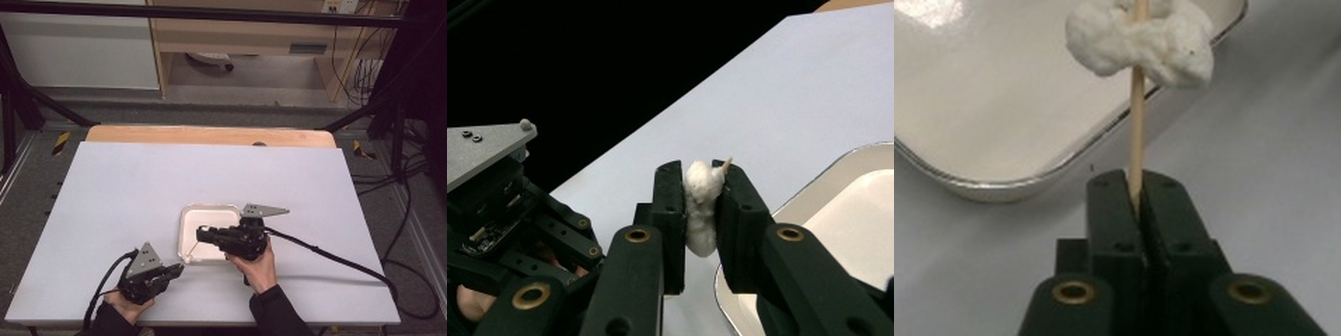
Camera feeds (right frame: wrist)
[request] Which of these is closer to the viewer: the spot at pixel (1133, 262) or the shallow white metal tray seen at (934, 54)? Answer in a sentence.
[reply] The nearer to the camera, of the spot at pixel (1133, 262) and the shallow white metal tray seen at (934, 54), is the spot at pixel (1133, 262).
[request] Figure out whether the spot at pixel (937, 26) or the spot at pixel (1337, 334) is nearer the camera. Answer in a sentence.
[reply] Checking the spot at pixel (1337, 334) against the spot at pixel (937, 26), the one with less depth is the spot at pixel (1337, 334).
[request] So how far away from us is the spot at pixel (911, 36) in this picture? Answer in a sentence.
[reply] Relative to the camera, the spot at pixel (911, 36) sits at a depth of 0.186 m.
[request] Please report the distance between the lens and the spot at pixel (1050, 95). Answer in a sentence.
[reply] The spot at pixel (1050, 95) has a depth from the camera of 0.178 m.
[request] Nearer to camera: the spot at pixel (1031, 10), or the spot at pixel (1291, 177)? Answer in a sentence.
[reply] For the spot at pixel (1031, 10) versus the spot at pixel (1291, 177), closer to the camera is the spot at pixel (1291, 177).
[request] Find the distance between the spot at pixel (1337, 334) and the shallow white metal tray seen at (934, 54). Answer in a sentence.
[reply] Measured in 3D, the distance from the spot at pixel (1337, 334) to the shallow white metal tray seen at (934, 54) is 0.160 m.
